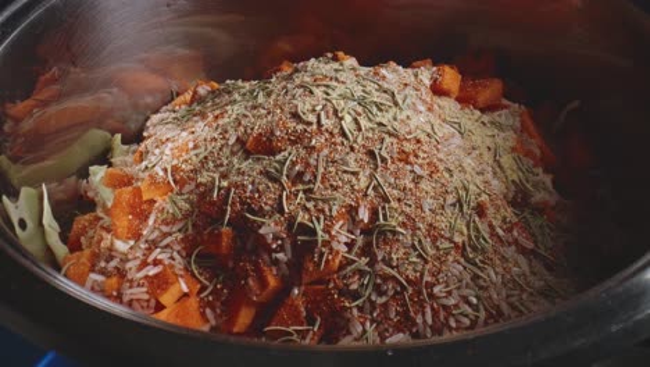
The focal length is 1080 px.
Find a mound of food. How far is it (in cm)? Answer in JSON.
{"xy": [329, 207], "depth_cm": 40.1}
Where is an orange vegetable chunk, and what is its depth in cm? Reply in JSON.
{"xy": [184, 313], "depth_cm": 40.1}
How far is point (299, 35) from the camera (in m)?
0.523
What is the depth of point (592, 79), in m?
0.484
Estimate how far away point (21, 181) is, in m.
0.447
